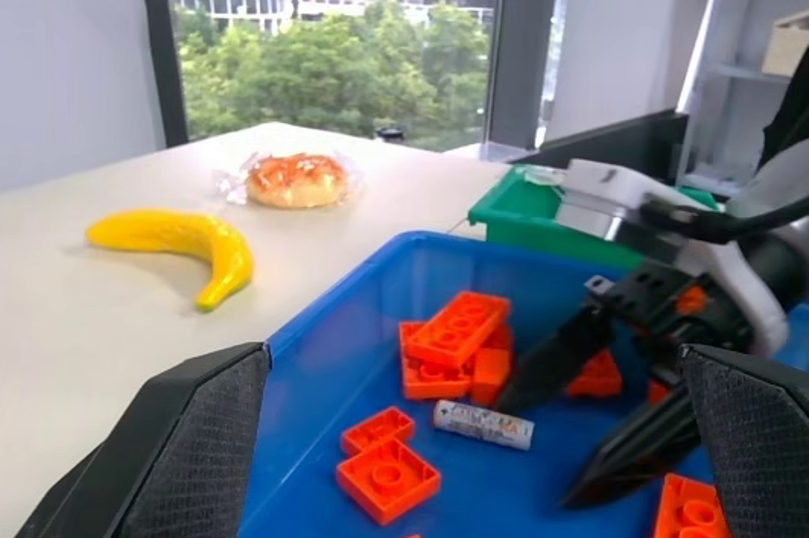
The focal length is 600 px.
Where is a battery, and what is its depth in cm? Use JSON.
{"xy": [482, 424], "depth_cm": 27.9}
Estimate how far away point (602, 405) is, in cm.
30.5
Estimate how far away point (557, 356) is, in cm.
29.0
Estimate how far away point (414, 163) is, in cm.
73.1
